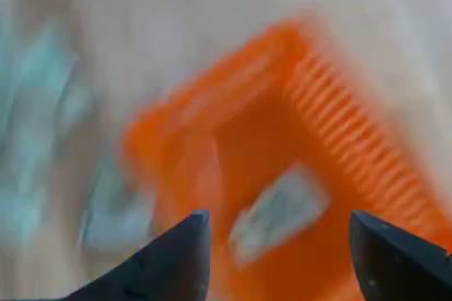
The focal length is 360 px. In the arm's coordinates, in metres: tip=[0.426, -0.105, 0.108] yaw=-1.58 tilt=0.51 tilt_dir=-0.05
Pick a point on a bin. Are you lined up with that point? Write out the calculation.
Bin: at (333, 151)
Going straight down, the gripper lands at: (262, 220)
Offset right in the image ≈ 0.045 m
Offset up in the image ≈ 0.042 m
Image right, in the arm's axes = (cos(yaw), sin(yaw)) = (cos(-1.58), sin(-1.58)) = (-0.009, -1.000)
Image up, in the arm's axes = (-sin(yaw), cos(yaw)) = (1.000, -0.009)
Move = offset right · image right + offset up · image up = 0.045 · (-0.009, -1.000) + 0.042 · (1.000, -0.009) = (0.042, -0.045) m
New position = tip + move = (0.426, -0.105) + (0.042, -0.045) = (0.468, -0.150) m
Length of the move = √(0.042² + (-0.045)²) = 0.062 m
Lined up (within 0.02 m)? 0.062 ≥ 0.02, so no
